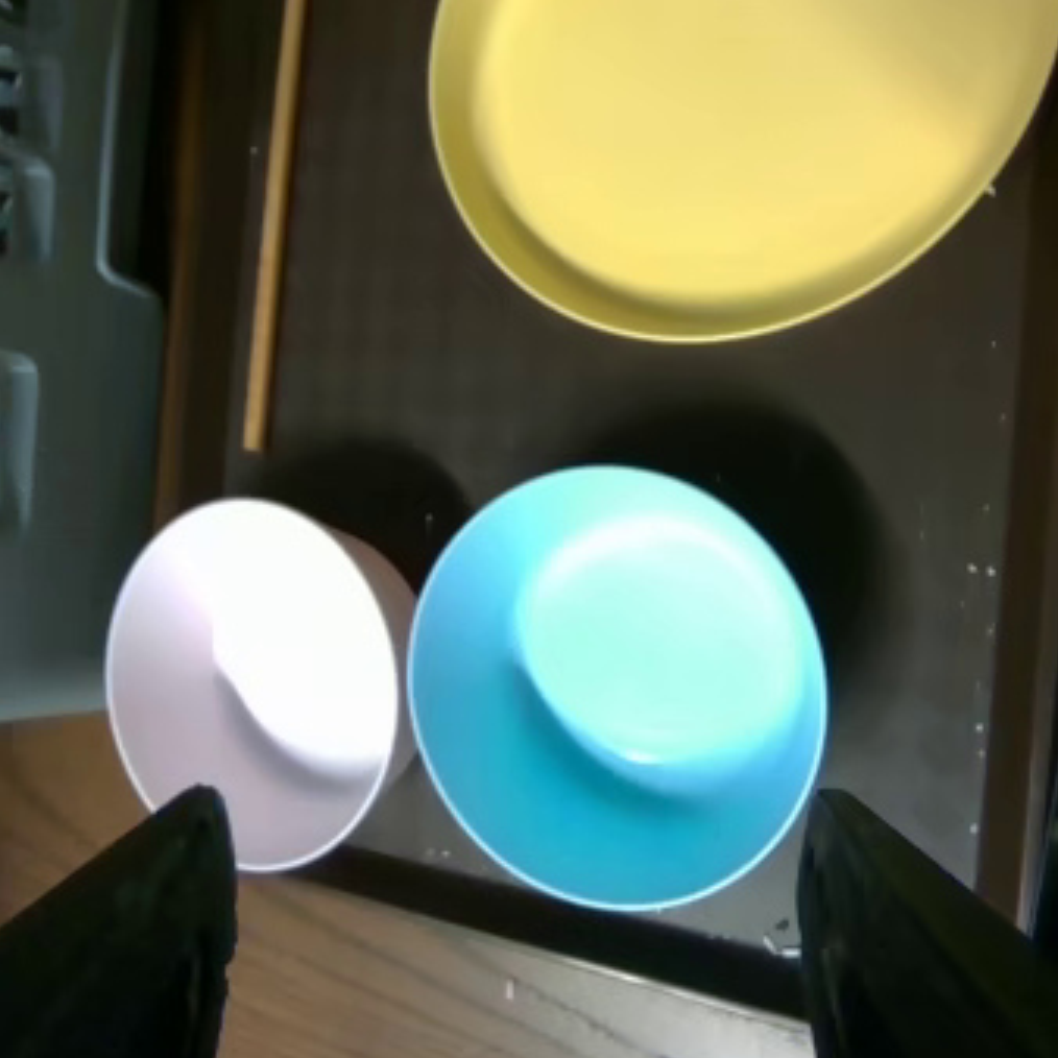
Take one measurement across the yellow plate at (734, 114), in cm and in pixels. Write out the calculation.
Actual span ≈ 17.2 cm
Opposite edges: (436, 143), (1015, 143)
Span in the image = 1015 - 436 = 579 px
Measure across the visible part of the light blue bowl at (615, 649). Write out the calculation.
Actual span ≈ 12.1 cm
Opposite edges: (618, 467), (618, 909)
Span in the image = 909 - 467 = 442 px
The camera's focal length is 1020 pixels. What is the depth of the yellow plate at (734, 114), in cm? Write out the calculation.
Depth = focal length * actual span / span in the image = 1020 * 17.2 / 579 = 30.3 cm
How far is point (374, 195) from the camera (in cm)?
36.5
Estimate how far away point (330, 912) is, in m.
0.37
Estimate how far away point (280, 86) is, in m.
0.38
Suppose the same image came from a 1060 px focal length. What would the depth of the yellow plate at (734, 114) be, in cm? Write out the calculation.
Depth = focal length * actual span / span in the image = 1060 * 17.2 / 579 = 31.5 cm
